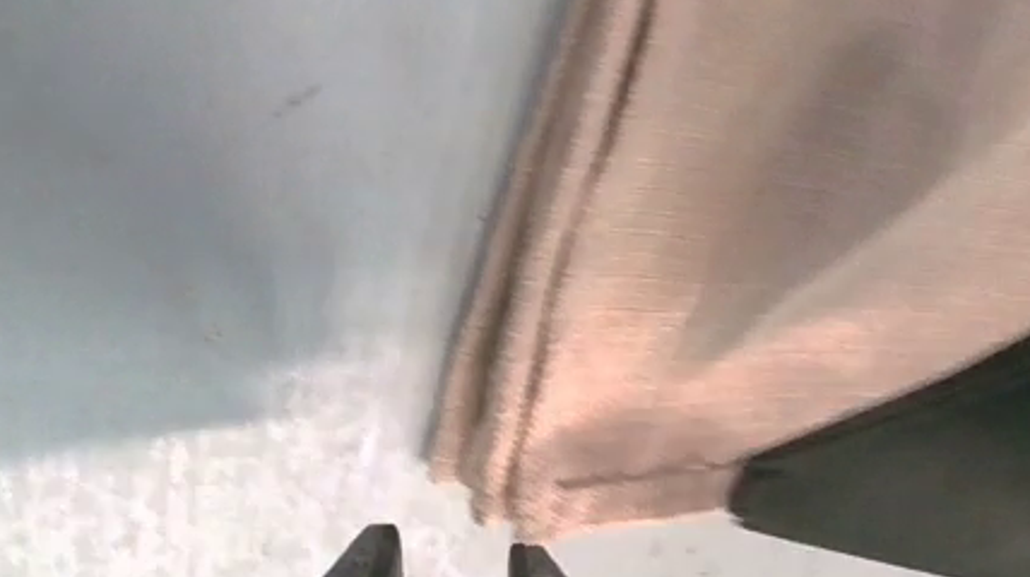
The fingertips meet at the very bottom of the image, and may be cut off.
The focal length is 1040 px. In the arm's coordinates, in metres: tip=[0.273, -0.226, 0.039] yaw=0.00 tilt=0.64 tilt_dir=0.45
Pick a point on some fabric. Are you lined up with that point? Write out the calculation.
Fabric: at (925, 78)
Going straight down, the gripper lands at: (344, 457)
Error right in the image ≈ 0.131 m
Error up in the image ≈ 0.041 m
Image right, in the arm's axes = (cos(yaw), sin(yaw)) = (cos(0.00), sin(0.00)) = (1.000, 0.000)
Image up, in the arm's axes = (-sin(yaw), cos(yaw)) = (0.000, 1.000)
Move = error right × image right + error up × image up = 0.131 × (1.000, 0.000) + 0.041 × (0.000, 1.000) = (0.131, 0.041) m
Target = tip + move = (0.273, -0.226) + (0.131, 0.041) = (0.404, -0.185) m
Distance to move = √(0.131² + 0.041²) = 0.137 m
Lined up (within 0.02 m)? 0.137 ≥ 0.02, so no
